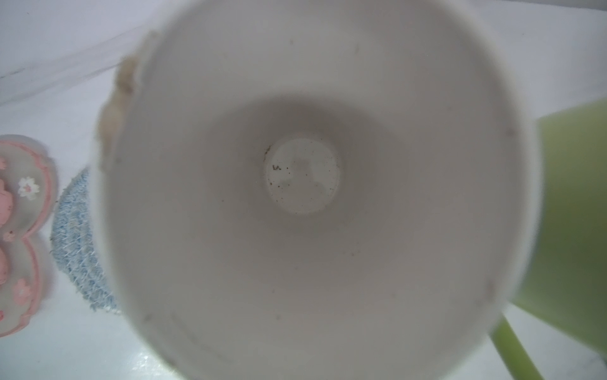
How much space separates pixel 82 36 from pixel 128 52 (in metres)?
0.034

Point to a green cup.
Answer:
[574,214]

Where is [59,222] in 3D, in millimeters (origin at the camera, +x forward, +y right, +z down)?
(142, -158, 27)

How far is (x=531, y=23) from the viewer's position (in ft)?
0.529

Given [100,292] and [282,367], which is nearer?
[282,367]

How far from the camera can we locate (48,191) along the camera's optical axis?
0.470 ft

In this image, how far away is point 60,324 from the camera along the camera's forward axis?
0.144 m

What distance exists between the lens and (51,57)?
147 mm

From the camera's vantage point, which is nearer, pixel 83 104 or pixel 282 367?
pixel 282 367

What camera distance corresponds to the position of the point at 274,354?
0.050 metres

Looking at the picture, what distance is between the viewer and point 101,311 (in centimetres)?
14.5

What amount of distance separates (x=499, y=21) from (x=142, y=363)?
347 mm

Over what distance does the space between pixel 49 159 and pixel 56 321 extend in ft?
0.339

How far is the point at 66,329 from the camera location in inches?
5.66

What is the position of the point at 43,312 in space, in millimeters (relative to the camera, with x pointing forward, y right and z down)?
(143, -170, 85)

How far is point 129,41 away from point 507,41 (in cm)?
27.8

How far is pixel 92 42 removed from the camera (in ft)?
0.487
